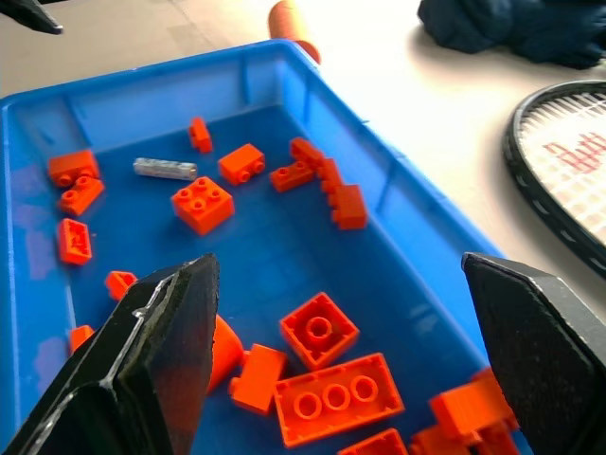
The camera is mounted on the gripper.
How far should the jaws open to grab the orange brick located at column 244, row 161, in cm? Answer in JSON.
=> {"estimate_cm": 2.5}
How long is the orange brick located at column 244, row 161, measured along its longest visible side, in cm? Answer in JSON.
=> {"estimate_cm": 3.6}
Which of the big orange cylinder located at column 287, row 24 and the battery located at column 146, row 166 is the camera farther from? Answer in JSON.
=> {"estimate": "big orange cylinder"}
Length of the straight line joining the big orange cylinder located at column 287, row 24 and the battery located at column 146, row 166, in cm? Answer in JSON.
=> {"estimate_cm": 20.8}
